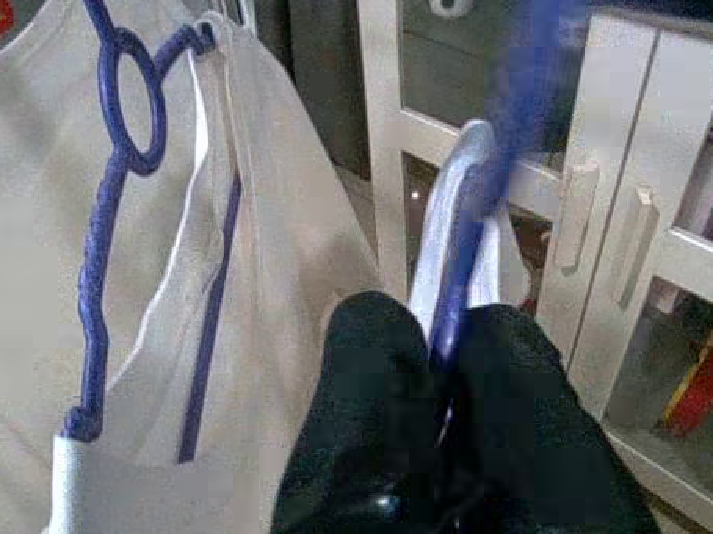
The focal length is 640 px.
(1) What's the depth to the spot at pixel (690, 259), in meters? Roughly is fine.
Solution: Roughly 0.60 m from the viewpoint.
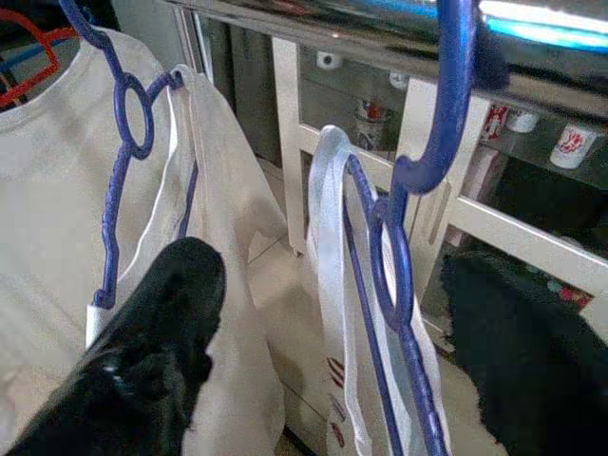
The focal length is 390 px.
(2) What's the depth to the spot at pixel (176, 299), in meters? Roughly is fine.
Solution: Roughly 0.08 m from the viewpoint.
